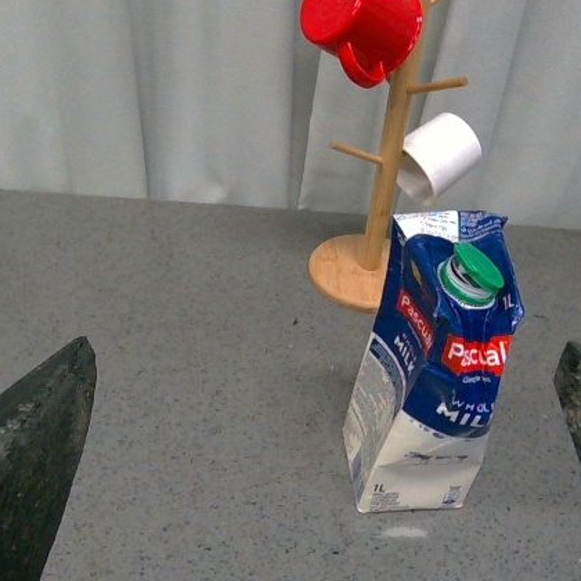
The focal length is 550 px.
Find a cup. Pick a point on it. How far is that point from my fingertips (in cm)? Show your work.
Where the fingertips would meet: at (326, 358), depth ≈ 10.2 cm
Cup: at (441, 151), depth ≈ 51.2 cm
Forward = object depth − fingertip depth = 51.2 − 10.2 = 41.0 cm
Right of the fingertips ≈ 14.9 cm
Down from the fingertips ≈ -11.7 cm
Straight-line distance = √(forward² + right² + down²) = √(41.0² + 14.9² + (-11.7)²) = 45.2 cm
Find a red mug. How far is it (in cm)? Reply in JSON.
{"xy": [361, 17], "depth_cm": 39.3}
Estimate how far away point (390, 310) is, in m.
0.34
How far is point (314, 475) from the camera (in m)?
0.39
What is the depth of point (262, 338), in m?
0.51
